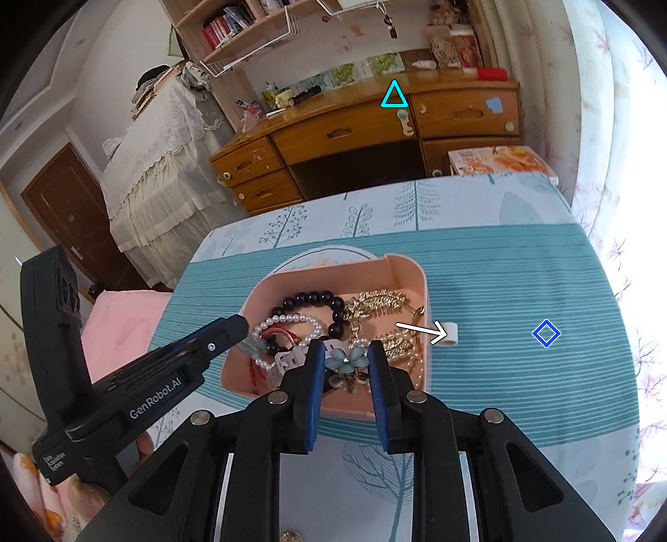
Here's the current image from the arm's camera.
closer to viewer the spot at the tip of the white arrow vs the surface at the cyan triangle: spot at the tip of the white arrow
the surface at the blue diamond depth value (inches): 7.2
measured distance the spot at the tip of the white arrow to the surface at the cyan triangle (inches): 31.9
